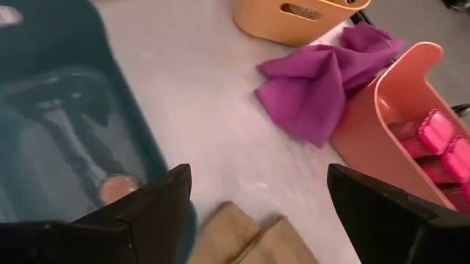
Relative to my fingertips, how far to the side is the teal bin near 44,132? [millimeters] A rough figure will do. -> Left: 238mm
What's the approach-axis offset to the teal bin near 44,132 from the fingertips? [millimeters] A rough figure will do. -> Approx. 160mm
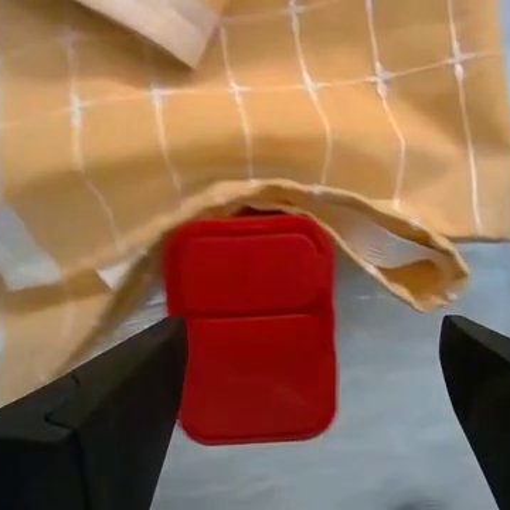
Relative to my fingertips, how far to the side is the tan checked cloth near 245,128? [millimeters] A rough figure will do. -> Left: 22mm
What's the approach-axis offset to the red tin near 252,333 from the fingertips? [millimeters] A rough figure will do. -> Approx. 12mm
